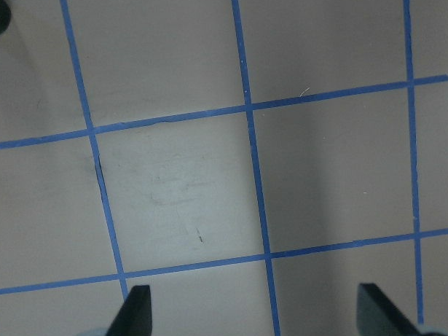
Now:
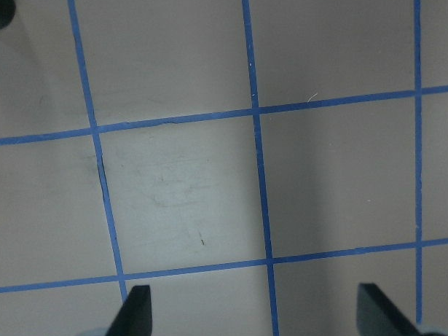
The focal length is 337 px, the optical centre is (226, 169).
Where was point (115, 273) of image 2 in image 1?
[115, 272]
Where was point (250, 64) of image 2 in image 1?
[241, 61]
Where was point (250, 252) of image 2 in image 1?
[248, 247]
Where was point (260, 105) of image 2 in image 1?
[253, 101]
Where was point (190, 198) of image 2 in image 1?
[187, 196]
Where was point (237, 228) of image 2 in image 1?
[234, 224]
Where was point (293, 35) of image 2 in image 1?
[283, 31]
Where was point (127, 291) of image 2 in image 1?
[128, 291]
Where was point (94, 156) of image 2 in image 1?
[91, 157]
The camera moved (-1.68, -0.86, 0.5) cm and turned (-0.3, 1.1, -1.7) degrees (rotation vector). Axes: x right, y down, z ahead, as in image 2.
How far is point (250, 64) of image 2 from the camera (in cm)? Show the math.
Match in image 1: (241, 61)
Lens distortion: small
Corrected for the turn = (241, 61) rotated by (0.3, -1.1, 1.7) degrees = (238, 60)
Shift in x = 238 - 250 = -12 px
Pixels from centre = 238 - 226 = 12 px
Depth = (focal length × move right - pixels from centre × move ahead) / shift = (337 × (-1.68) - 12 × 0.5) / (-12) = (-566.16 - 6) / (-12) = -572.16 / (-12) = 47.7 cm
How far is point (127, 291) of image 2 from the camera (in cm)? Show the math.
Match in image 1: (128, 291)
Lens distortion: small
Corrected for the turn = (128, 291) rotated by (0.3, -1.1, 1.7) degrees = (118, 287)
Shift in x = 118 - 127 = -9 px, too small to triangulate
Depth by eye ≈ 54.8 cm
